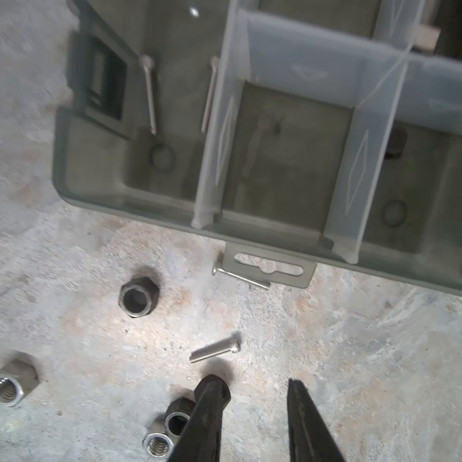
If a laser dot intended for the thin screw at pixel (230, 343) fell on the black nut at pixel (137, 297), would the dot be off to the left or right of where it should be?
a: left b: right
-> a: left
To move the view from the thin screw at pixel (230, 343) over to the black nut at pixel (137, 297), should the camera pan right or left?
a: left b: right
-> a: left
